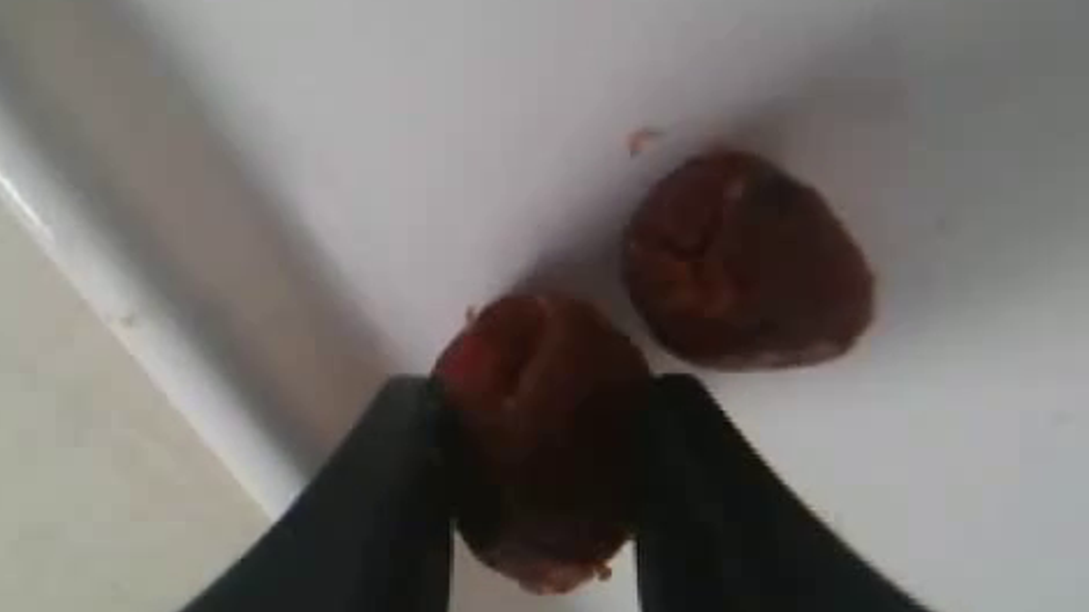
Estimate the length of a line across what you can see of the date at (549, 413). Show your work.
Physical span: about 3.0 cm
Edges: (529, 293), (578, 585)
Apparent span = sqrt((578 - 529)^2 + (585 - 293)^2) = 296 px
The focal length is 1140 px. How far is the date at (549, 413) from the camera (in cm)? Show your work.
Distance = focal length * physical span / apparent span = 1140 * 3.0 / 296 = 11.6 cm
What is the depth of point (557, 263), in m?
0.129
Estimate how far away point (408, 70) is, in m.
0.120
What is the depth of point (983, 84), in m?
0.124
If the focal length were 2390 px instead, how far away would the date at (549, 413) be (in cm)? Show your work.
Distance = focal length * physical span / apparent span = 2390 * 3.0 / 296 = 24.2 cm
